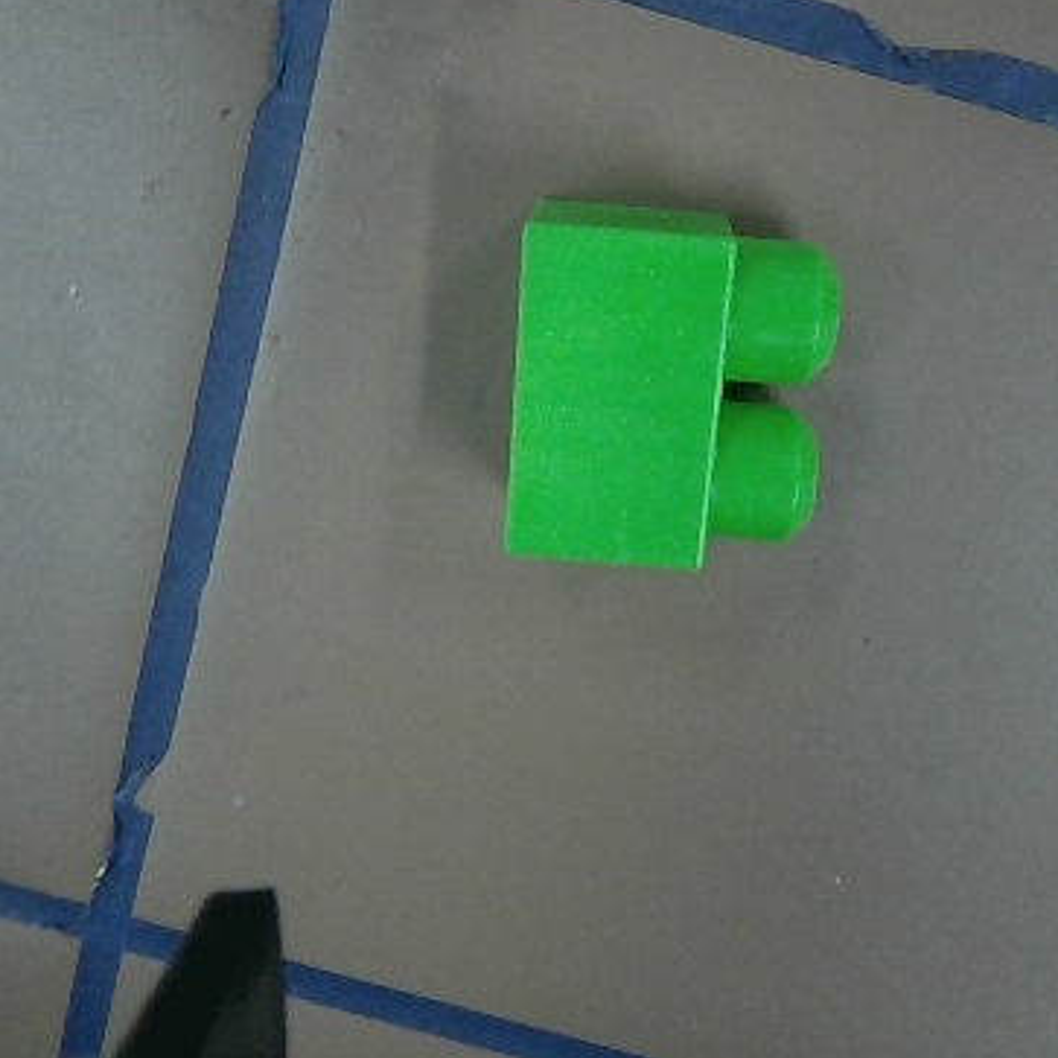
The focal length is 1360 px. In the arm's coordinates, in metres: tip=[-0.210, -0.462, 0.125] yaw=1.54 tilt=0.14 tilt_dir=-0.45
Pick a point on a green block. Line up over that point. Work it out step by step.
Green block: pixel (654, 310)
Where the gripper would land: (676, 557)
Offset right in the picture ≈ -0.004 m
Offset up in the picture ≈ 0.058 m
Picture right, in the arm's axes = (cos(yaw), sin(yaw)) = (cos(1.54), sin(1.54)) = (0.031, 1.000)
Picture up, in the arm's axes = (-sin(yaw), cos(yaw)) = (-1.000, 0.031)
Move = offset right * picture right + offset up * picture up = -0.004 * (0.031, 1.000) + 0.058 * (-1.000, 0.031) = (-0.058, -0.002) m
Goal = tip + move = (-0.210, -0.462) + (-0.058, -0.002) = (-0.268, -0.464) m
Distance to move = sqrt((-0.058)^2 + (-0.002)^2) = 0.058 m
Lined up to begin with (within 0.02 m)? 0.058 >= 0.02, so no
